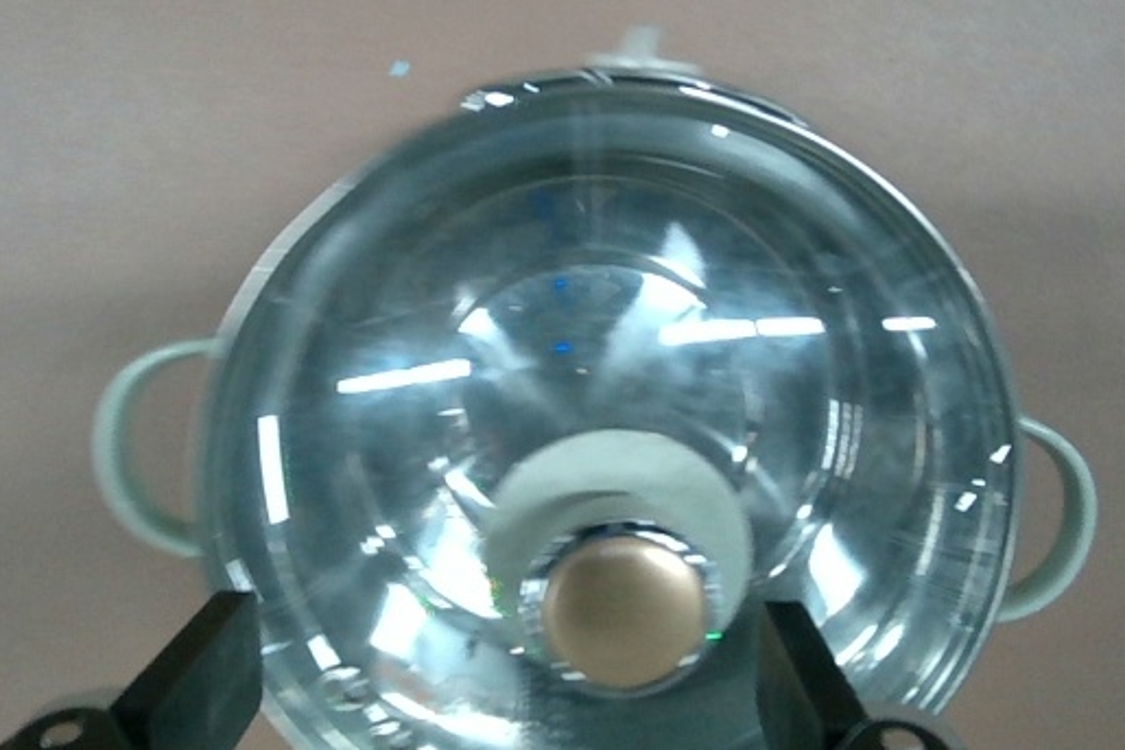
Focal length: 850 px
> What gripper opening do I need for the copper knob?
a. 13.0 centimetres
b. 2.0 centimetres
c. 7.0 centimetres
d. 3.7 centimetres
d. 3.7 centimetres
